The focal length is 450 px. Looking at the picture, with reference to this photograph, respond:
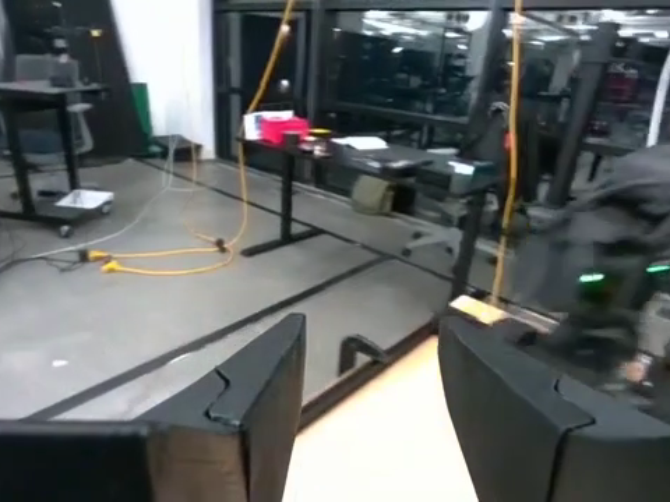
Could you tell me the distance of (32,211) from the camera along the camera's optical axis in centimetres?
317.7

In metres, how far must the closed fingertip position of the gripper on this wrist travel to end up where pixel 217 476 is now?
0.07

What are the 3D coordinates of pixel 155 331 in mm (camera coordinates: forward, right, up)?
(2221, -891, -399)

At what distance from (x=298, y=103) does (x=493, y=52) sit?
6.102ft

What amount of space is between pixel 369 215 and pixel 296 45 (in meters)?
1.77

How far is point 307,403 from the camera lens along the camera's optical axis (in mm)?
590

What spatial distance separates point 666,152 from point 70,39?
4.19 meters

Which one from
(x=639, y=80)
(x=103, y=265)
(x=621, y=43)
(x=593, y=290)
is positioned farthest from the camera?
(x=639, y=80)

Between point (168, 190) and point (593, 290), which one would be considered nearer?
point (593, 290)

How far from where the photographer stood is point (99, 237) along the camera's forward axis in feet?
10.49

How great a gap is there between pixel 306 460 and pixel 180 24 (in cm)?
513.8

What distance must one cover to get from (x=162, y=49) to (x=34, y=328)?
140.53 inches

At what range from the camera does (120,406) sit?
1.73 meters

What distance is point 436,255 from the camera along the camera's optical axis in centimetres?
337.4

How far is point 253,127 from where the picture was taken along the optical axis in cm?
275.6

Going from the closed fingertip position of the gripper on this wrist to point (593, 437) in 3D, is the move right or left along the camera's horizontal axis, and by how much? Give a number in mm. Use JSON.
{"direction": "right", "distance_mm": 23}

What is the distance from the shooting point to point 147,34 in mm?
4588

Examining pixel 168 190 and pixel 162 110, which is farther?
pixel 162 110

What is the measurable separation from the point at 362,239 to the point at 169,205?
5.625 ft

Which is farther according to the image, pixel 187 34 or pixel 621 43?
pixel 187 34

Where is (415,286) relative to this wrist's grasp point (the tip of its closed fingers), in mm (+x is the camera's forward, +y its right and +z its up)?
(2784, 502, -208)

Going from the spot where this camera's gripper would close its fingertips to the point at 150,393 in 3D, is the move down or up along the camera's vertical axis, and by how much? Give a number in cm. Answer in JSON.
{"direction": "down", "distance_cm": 56.2}

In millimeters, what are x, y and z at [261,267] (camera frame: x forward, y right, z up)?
(2974, -484, -107)

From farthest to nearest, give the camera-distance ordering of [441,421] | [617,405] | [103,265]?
[103,265]
[441,421]
[617,405]

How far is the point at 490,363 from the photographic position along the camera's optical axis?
3.13 inches

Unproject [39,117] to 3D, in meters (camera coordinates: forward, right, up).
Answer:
(3.339, -2.215, 0.999)

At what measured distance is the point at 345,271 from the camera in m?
3.03
